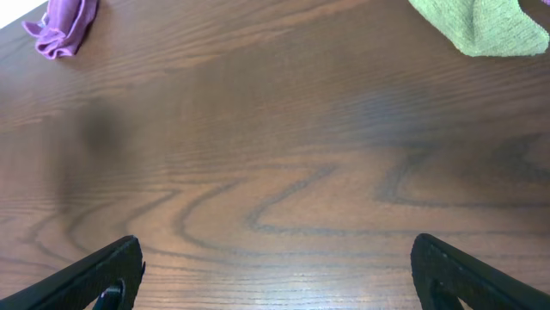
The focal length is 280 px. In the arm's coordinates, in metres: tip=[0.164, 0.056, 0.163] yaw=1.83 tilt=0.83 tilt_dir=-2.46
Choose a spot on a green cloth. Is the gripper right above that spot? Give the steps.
Green cloth: at (487, 27)
Going straight down, the gripper lands at: (354, 249)
Error right in the picture ≈ 0.126 m
Error up in the picture ≈ 0.175 m
Picture right, in the arm's axes = (cos(yaw), sin(yaw)) = (cos(1.83), sin(1.83)) = (-0.256, 0.967)
Picture up, in the arm's axes = (-sin(yaw), cos(yaw)) = (-0.967, -0.256)
Move = error right * picture right + error up * picture up = 0.126 * (-0.256, 0.967) + 0.175 * (-0.967, -0.256) = (-0.201, 0.077) m
New position = tip + move = (0.164, 0.056) + (-0.201, 0.077) = (-0.037, 0.133) m
Distance to move = sqrt((-0.201)^2 + 0.077^2) = 0.215 m
Lined up (within 0.02 m)? 0.215 >= 0.02, so no
